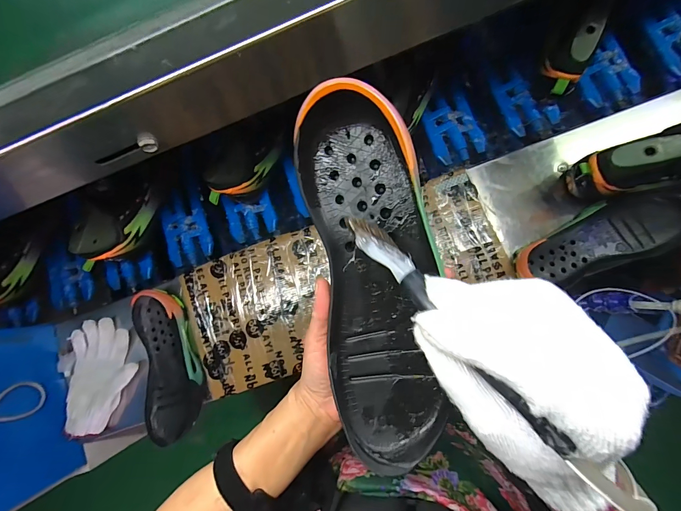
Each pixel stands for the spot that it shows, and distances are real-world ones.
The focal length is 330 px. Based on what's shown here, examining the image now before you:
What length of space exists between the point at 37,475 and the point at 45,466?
1.4 centimetres

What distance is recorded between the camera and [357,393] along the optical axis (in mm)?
274

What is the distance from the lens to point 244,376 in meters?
0.604

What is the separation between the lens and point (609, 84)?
603 millimetres

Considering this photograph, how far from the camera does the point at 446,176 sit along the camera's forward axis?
585mm

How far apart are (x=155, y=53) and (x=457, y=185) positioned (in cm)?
47.8

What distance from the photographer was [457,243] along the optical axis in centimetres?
57.5

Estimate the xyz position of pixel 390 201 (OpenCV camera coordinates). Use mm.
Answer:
(37, -40, 249)

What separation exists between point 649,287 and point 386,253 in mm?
1113

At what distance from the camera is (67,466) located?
0.611 meters

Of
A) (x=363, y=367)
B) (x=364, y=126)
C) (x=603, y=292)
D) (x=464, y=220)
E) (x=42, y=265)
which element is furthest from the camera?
(x=42, y=265)

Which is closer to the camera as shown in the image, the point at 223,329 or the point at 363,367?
the point at 363,367

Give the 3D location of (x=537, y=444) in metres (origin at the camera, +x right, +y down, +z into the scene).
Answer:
(0.098, 0.094, 0.166)

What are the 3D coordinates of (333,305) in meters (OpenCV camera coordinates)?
(-0.005, 0.040, 0.263)

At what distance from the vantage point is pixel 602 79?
60.6 cm

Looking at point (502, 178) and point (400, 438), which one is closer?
point (400, 438)

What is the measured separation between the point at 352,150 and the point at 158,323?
0.541m

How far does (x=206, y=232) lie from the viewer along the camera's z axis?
673 mm

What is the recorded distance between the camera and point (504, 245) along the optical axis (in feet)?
1.841

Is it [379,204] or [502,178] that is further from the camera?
[502,178]

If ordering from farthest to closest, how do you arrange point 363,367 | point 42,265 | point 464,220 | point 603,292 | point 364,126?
point 42,265 → point 464,220 → point 603,292 → point 363,367 → point 364,126

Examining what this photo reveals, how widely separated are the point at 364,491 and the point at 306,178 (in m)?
0.289

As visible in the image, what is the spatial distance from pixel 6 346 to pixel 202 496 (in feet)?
2.064
